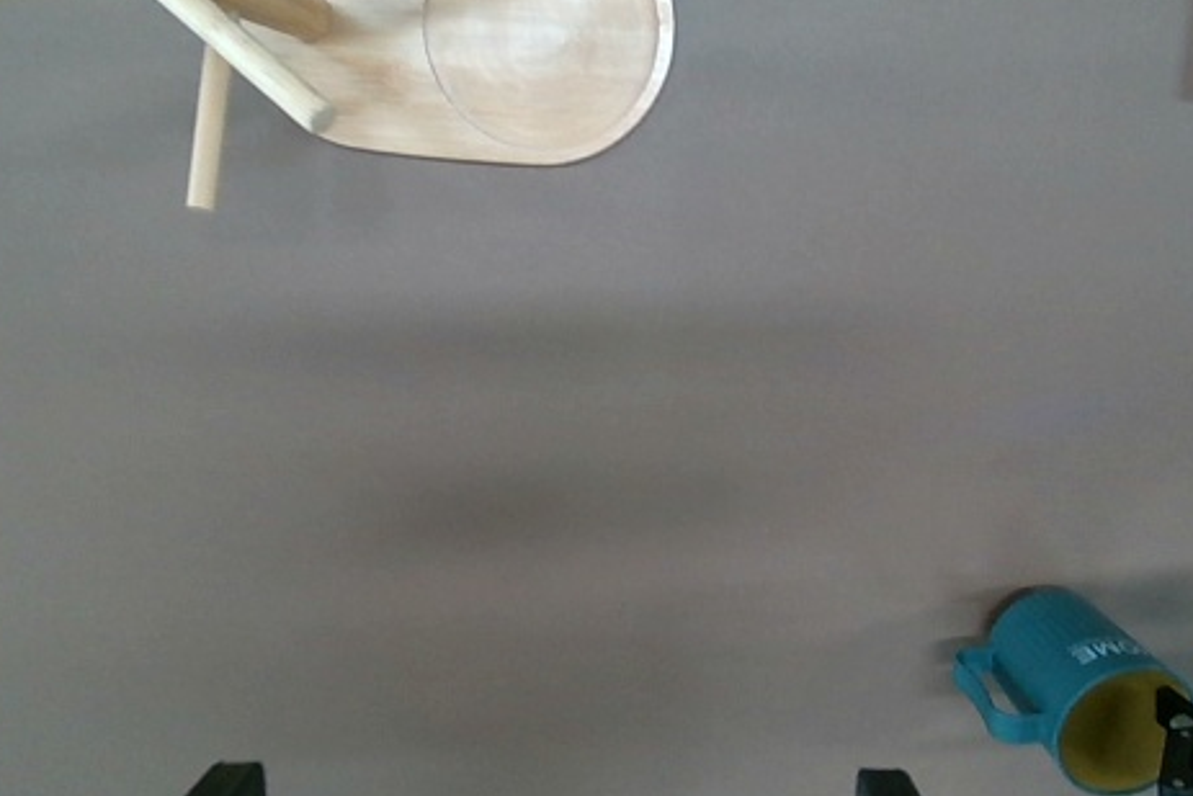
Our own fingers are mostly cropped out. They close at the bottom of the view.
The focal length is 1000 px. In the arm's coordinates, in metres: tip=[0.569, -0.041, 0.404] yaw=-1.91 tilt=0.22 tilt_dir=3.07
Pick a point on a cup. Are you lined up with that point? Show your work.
Cup: at (1060, 665)
Where the gripper would land: (566, 303)
Gap right in the picture ≈ 0.251 m
Gap up in the picture ≈ -0.179 m
Picture right, in the arm's axes = (cos(yaw), sin(yaw)) = (cos(-1.91), sin(-1.91)) = (-0.333, -0.943)
Picture up, in the arm's axes = (-sin(yaw), cos(yaw)) = (0.943, -0.333)
Move = gap right × picture right + gap up × picture up = 0.251 × (-0.333, -0.943) + (-0.179) × (0.943, -0.333) = (-0.252, -0.177) m
New position = tip + move = (0.569, -0.041) + (-0.252, -0.177) = (0.317, -0.218) m
Length of the move = √((-0.252)² + (-0.177)²) = 0.308 m
Lined up (within 0.02 m)? 0.308 ≥ 0.02, so no
